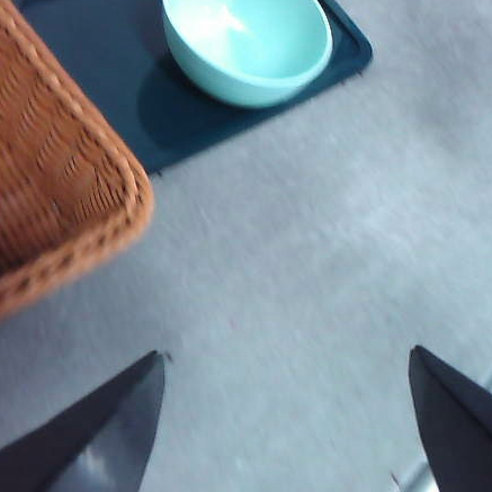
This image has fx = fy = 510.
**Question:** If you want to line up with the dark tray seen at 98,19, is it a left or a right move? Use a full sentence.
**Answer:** Compared with the jaws, the dark tray seen at 98,19 is off to the left.

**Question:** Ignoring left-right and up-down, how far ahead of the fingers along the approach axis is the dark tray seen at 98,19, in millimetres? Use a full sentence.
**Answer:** The axial distance from the jaws to the dark tray seen at 98,19 is 300 millimetres.

